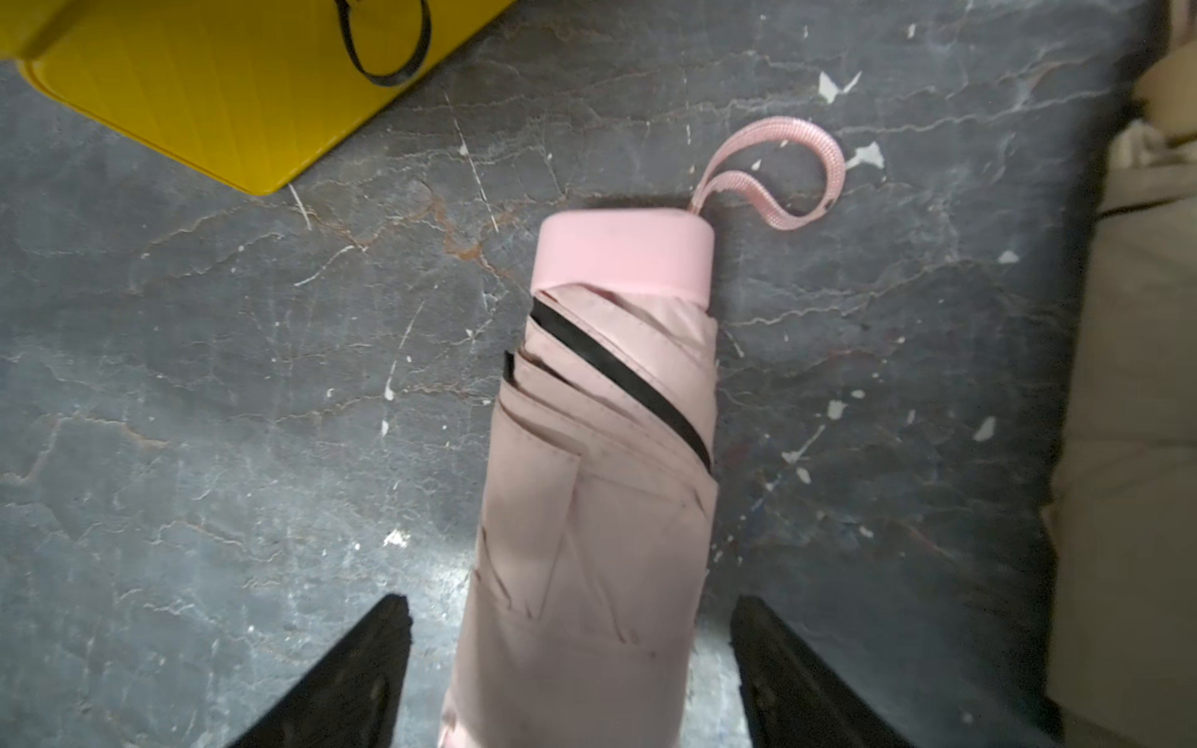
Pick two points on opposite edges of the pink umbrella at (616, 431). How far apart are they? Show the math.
Physical size ~ 5.8 cm
Opposite edges: (498, 396), (710, 460)
Size in the image = sqrt((710 - 498)**2 + (460 - 396)**2) = 221 px
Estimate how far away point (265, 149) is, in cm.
16.2
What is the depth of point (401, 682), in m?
0.09
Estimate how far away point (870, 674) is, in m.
0.12
